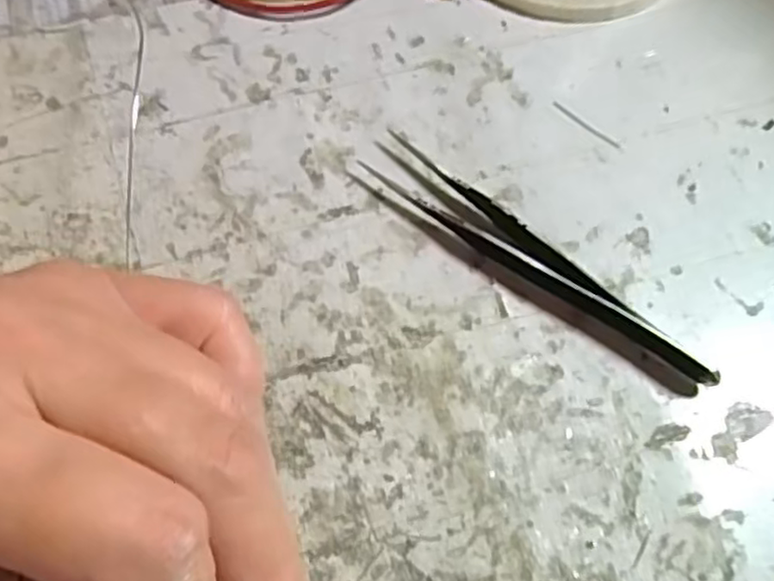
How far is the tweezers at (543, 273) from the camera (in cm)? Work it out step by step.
Edge pixels: (378, 145), (714, 386)
Real span parallel to the image plane ≈ 12.0 cm
Span in pixels = sqrt((714 - 378)^2 + (386 - 145)^2) = 413 px
Focal length ≈ 680 px
Distance = focal length * real span / span in pixels = 680 * 12.0 / 413 = 19.8 cm
